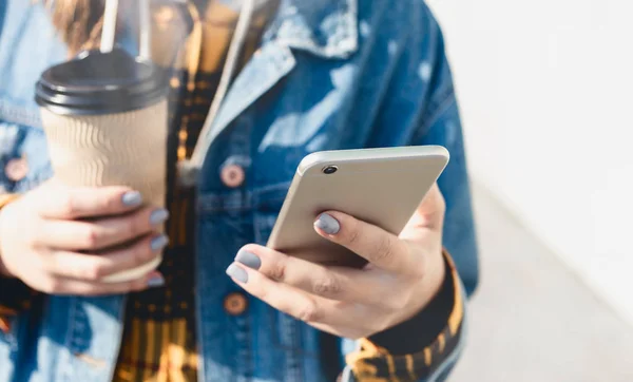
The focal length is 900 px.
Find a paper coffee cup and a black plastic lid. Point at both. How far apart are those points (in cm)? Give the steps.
Paper coffee cup: pixel (108, 128), depth ≈ 58.4 cm
Black plastic lid: pixel (100, 84), depth ≈ 57.4 cm
Offset in the image plane ≈ 2.7 cm
Depth offset = 58.4 − 57.4 = 1.0 cm
Distance = √(offset in the image plane² + depth offset²) = √(2.7² + 1.0²) = 2.9 cm
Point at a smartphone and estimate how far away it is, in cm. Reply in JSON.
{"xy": [353, 194], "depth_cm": 57.1}
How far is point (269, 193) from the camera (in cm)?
72.0
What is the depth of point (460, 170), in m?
0.767
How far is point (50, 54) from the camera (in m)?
0.690
